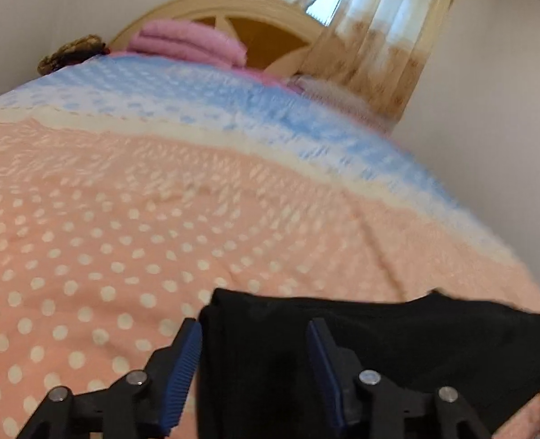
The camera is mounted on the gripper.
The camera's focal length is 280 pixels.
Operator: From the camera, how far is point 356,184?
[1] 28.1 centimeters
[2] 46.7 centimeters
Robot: 2
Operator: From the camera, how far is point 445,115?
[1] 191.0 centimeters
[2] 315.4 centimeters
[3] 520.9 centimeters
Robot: 1
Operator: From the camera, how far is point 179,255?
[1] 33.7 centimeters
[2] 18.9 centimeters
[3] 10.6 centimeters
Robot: 2
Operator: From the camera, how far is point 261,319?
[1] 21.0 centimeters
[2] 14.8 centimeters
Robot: 2
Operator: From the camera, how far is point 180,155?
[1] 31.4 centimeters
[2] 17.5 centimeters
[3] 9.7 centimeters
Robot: 1
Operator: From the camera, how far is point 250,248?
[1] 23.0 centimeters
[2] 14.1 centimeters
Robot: 1
